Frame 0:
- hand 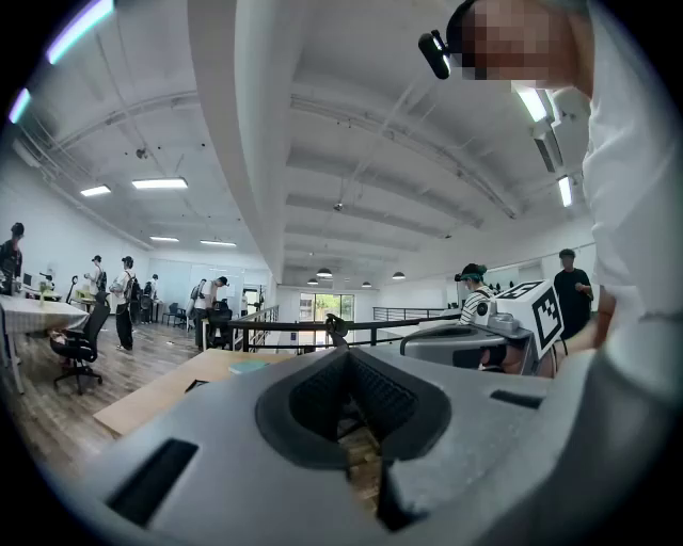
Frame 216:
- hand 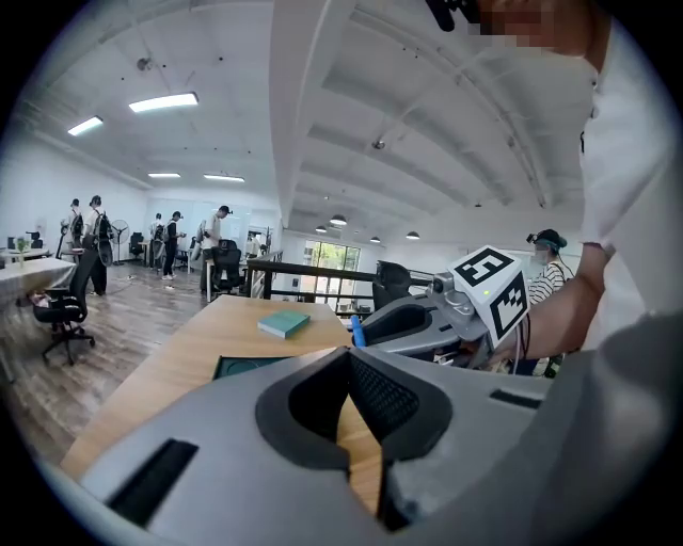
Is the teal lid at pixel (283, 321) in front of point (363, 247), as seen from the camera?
Yes
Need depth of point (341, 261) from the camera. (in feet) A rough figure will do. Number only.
20
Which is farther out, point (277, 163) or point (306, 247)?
point (306, 247)
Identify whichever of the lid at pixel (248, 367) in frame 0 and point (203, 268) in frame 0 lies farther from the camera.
point (203, 268) in frame 0
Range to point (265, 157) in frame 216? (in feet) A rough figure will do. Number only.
12
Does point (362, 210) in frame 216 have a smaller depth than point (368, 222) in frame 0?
No
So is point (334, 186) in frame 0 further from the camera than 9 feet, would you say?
Yes
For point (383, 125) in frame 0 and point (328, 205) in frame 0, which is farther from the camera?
point (328, 205) in frame 0
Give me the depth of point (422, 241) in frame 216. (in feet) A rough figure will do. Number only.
20
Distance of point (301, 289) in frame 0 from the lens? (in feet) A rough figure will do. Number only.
20
